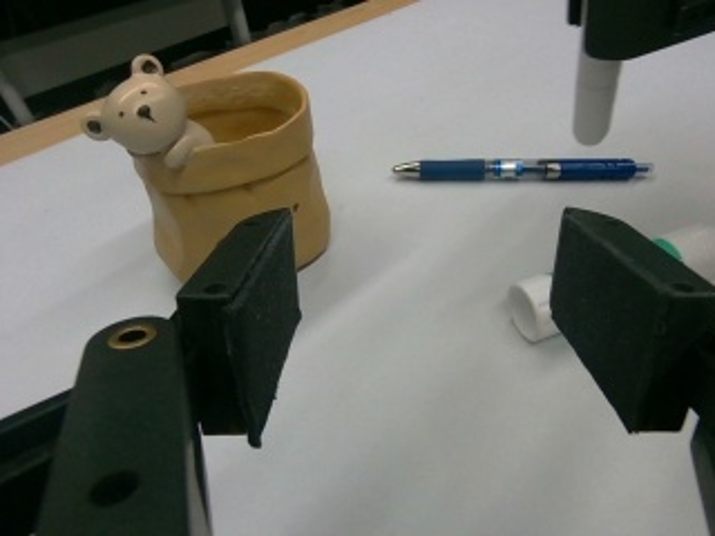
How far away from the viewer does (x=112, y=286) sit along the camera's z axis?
252mm

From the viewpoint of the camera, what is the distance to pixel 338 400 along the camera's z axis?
191 mm

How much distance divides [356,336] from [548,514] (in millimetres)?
100

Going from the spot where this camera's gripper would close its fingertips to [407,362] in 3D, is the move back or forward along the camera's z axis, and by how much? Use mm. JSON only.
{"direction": "forward", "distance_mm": 89}

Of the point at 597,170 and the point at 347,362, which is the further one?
the point at 597,170

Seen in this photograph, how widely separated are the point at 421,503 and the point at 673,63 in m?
0.40

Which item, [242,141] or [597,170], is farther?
[597,170]

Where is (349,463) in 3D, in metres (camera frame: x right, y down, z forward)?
(-0.002, 0.070, 0.173)

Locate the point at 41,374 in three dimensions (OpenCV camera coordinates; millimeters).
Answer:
(-135, 46, 217)

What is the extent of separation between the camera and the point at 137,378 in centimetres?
6.5

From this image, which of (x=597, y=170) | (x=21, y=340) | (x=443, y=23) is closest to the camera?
(x=21, y=340)

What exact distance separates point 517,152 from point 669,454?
198 mm

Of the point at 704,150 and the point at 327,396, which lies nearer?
the point at 327,396

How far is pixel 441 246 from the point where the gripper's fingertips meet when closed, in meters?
0.14

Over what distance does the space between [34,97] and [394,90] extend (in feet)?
4.92

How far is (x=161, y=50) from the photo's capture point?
1.65 meters

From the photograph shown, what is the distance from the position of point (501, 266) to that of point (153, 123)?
0.529 feet

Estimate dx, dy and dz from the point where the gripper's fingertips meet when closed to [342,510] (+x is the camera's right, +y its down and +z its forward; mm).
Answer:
(-23, 79, 51)

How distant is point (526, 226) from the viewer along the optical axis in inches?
9.90

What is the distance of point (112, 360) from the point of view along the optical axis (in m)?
0.07

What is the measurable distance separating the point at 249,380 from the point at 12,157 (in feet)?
1.35

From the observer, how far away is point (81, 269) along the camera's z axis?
26.3cm

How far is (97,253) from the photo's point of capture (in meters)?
0.27

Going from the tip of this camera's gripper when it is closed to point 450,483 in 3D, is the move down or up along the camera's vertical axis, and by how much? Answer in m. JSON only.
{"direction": "down", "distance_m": 0.072}

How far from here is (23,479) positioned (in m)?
0.06

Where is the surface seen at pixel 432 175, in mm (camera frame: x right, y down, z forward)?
(44, -54, 284)

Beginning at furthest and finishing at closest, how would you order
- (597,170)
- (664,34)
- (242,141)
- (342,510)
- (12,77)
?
(12,77) > (597,170) > (242,141) > (342,510) > (664,34)
